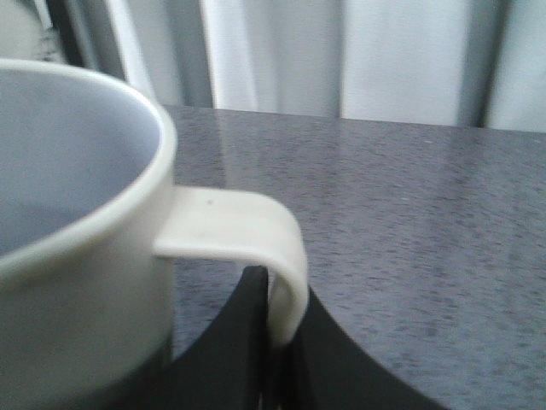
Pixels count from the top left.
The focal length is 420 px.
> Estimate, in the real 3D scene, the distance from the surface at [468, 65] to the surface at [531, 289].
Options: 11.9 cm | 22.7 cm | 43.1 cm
22.7 cm
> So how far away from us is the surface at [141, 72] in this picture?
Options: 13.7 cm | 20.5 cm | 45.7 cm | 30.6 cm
45.7 cm
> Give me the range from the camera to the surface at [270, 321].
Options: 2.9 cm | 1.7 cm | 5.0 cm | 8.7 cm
8.7 cm
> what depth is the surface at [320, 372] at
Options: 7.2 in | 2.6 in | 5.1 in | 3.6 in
2.6 in
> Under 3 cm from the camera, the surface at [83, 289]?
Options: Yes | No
No
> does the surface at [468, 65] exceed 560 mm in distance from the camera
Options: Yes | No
No
